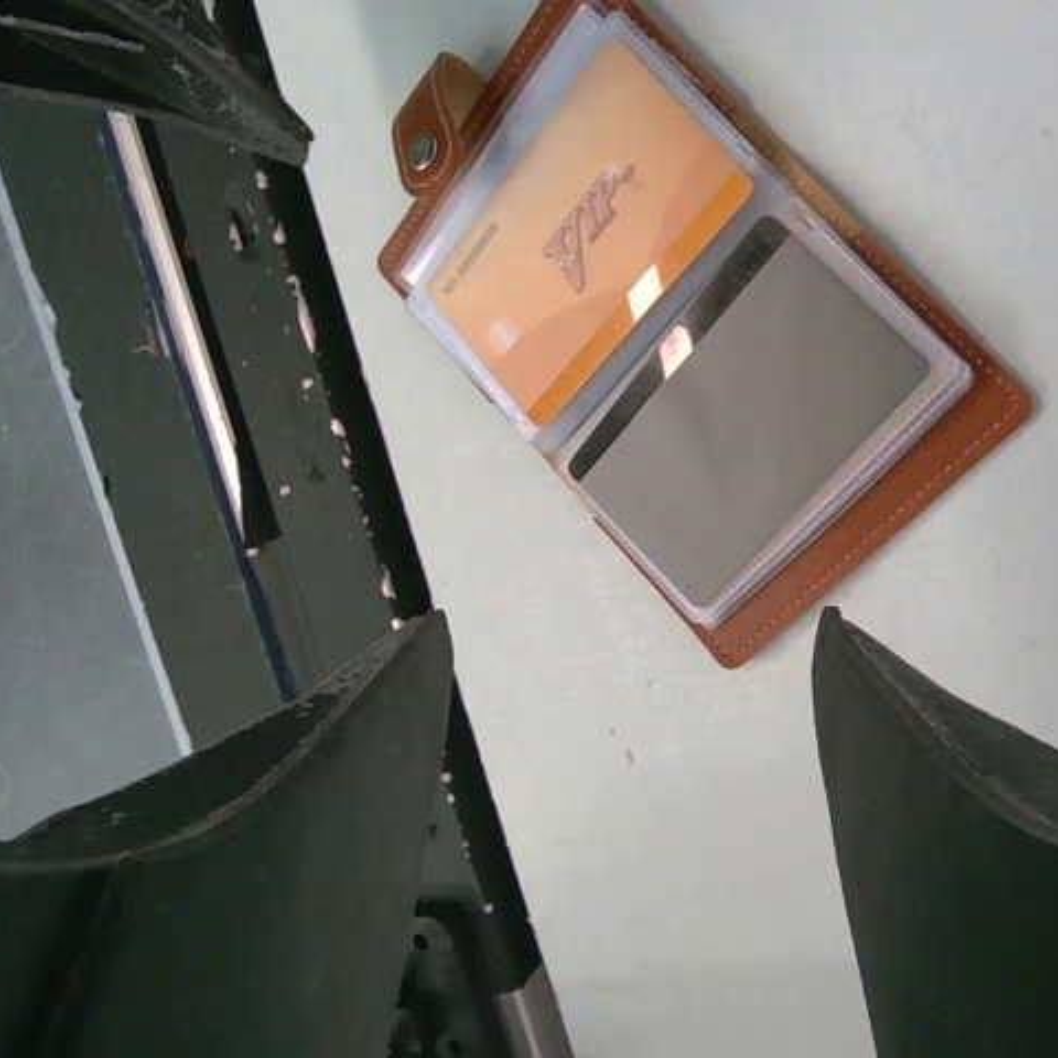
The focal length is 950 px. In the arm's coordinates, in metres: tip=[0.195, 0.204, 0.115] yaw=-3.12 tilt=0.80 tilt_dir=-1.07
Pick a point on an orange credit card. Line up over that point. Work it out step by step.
Orange credit card: pixel (620, 192)
Going straight down, the gripper lands at: (795, 526)
Gap right in the image ~ -0.047 m
Gap up in the image ~ 0.081 m
Image right, in the arm's axes = (cos(yaw), sin(yaw)) = (cos(-3.12), sin(-3.12)) = (-1.000, -0.022)
Image up, in the arm's axes = (-sin(yaw), cos(yaw)) = (0.022, -1.000)
Move = gap right * image right + gap up * image up = -0.047 * (-1.000, -0.022) + 0.081 * (0.022, -1.000) = (0.049, -0.080) m
Target = tip + move = (0.195, 0.204) + (0.049, -0.080) = (0.244, 0.124) m
Distance to move = sqrt(0.049**2 + (-0.080)**2) = 0.094 m
Lined up before the move (within 0.02 m)? 0.094 >= 0.02, so no
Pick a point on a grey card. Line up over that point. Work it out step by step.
Grey card: pixel (790, 364)
Going straight down, the gripper lands at: (795, 526)
Gap right in the image ~ -0.003 m
Gap up in the image ~ 0.039 m
Image right, in the arm's axes = (cos(yaw), sin(yaw)) = (cos(-3.12), sin(-3.12)) = (-1.000, -0.022)
Image up, in the arm's axes = (-sin(yaw), cos(yaw)) = (0.022, -1.000)
Move = gap right * image right + gap up * image up = -0.003 * (-1.000, -0.022) + 0.039 * (0.022, -1.000) = (0.004, -0.039) m
Target = tip + move = (0.195, 0.204) + (0.004, -0.039) = (0.199, 0.165) m
Distance to move = sqrt(0.004**2 + (-0.039)**2) = 0.039 m
Lined up before the move (within 0.02 m)? 0.039 >= 0.02, so no
